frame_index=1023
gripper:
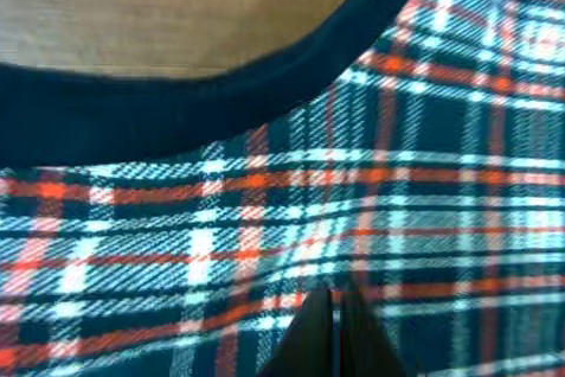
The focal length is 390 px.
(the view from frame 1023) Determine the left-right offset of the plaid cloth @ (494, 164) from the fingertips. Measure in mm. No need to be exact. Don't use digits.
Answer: right by fifty-nine millimetres
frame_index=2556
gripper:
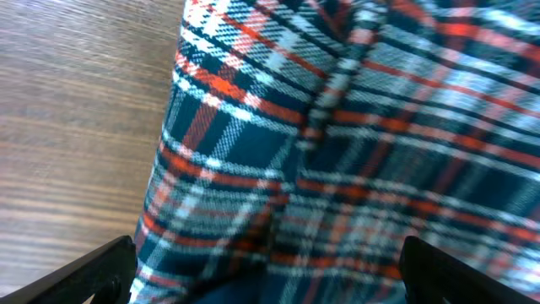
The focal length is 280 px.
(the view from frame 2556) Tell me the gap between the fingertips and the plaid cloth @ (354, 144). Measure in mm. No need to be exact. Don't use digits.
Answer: fifty-three millimetres
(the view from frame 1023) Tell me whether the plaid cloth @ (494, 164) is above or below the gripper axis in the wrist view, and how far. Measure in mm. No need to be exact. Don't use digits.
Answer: up by nine millimetres
